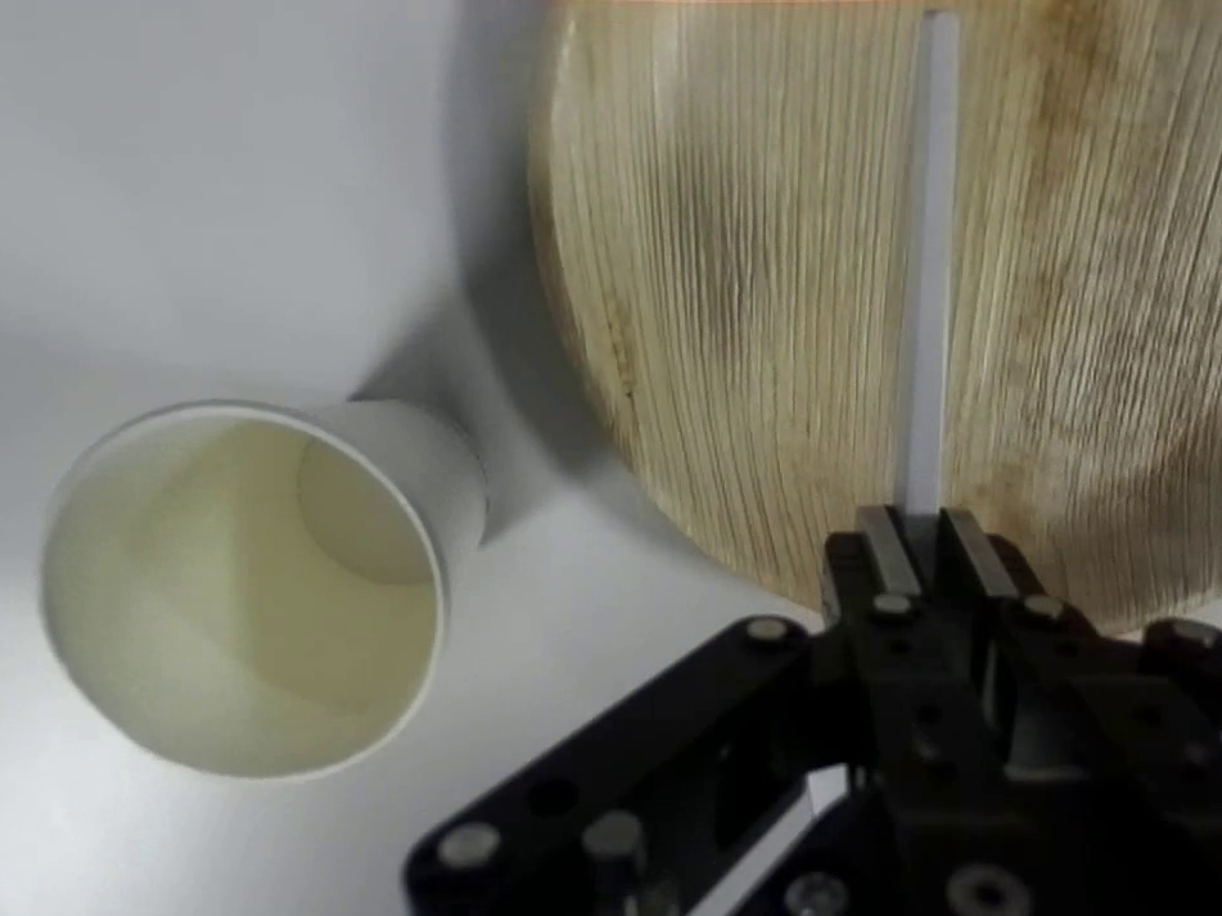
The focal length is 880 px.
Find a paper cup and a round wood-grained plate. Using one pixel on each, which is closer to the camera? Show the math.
Paper cup: pixel (251, 596), depth ≈ 21.7 cm
Round wood-grained plate: pixel (751, 334), depth ≈ 24.6 cm
Depths: 21.7 < 24.6
Answer: paper cup
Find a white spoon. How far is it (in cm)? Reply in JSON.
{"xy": [933, 270], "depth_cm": 16.7}
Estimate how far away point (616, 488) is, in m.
0.26
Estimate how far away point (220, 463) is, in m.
0.20
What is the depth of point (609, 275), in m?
0.23
